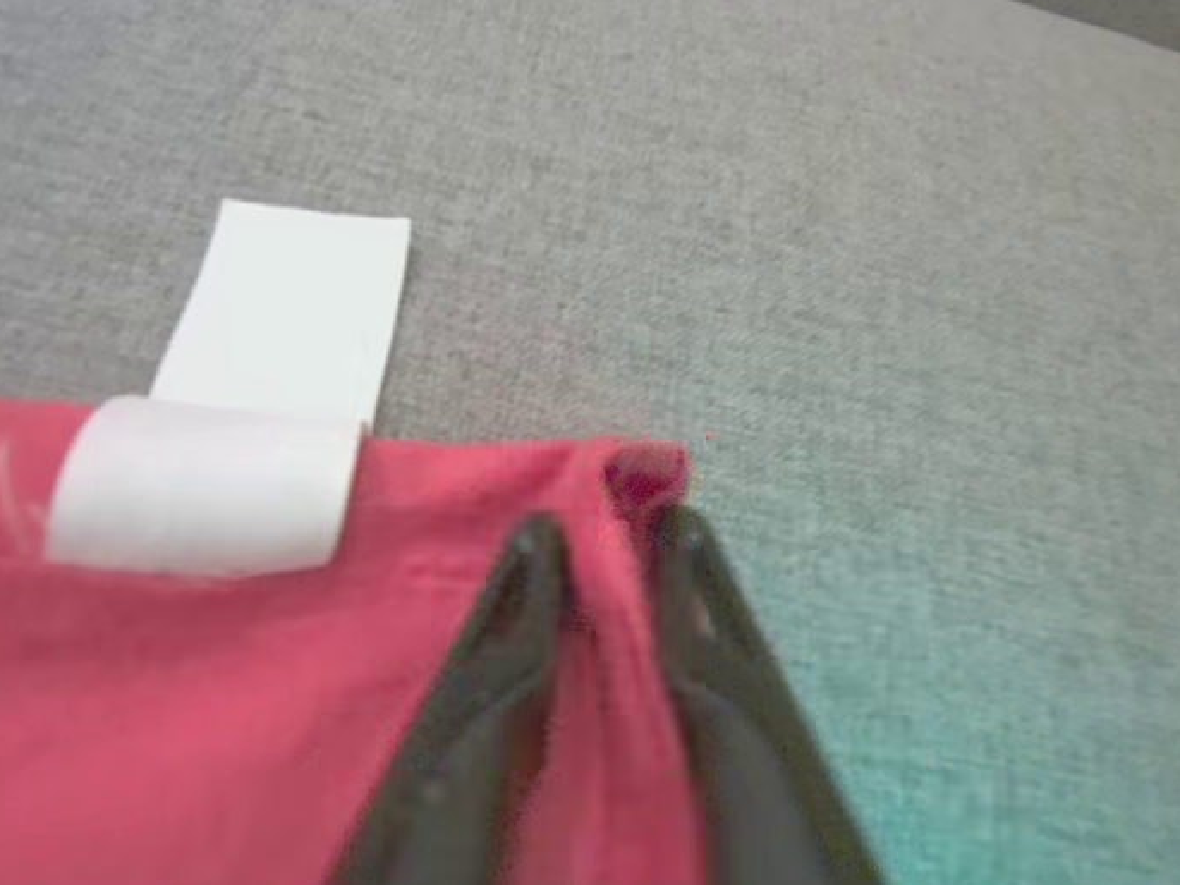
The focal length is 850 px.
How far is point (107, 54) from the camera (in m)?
0.122
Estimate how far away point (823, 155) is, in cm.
14.0
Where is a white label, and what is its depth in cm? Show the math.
Location: (255, 382)
Edges: (190, 296), (395, 325)
Size in pixels = √((395 − 190)² + (325 − 296)²) = 207 px
Actual size ≈ 2.6 cm
Distance from the camera = focal length × actual size / size in pixels = 850 × 2.6 / 207 = 10.7 cm
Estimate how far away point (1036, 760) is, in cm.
10.1
